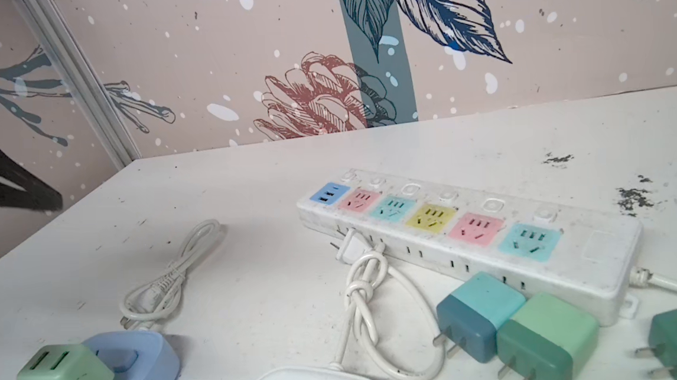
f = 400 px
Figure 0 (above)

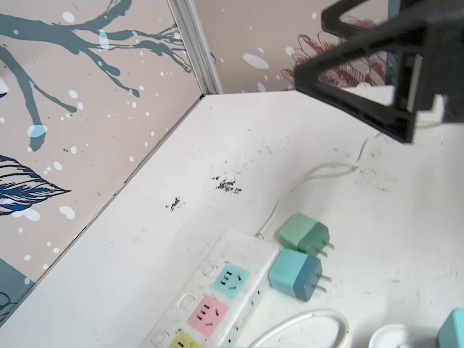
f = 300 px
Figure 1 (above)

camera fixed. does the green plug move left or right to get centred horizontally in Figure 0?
Right.
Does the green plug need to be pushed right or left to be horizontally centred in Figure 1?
Left.
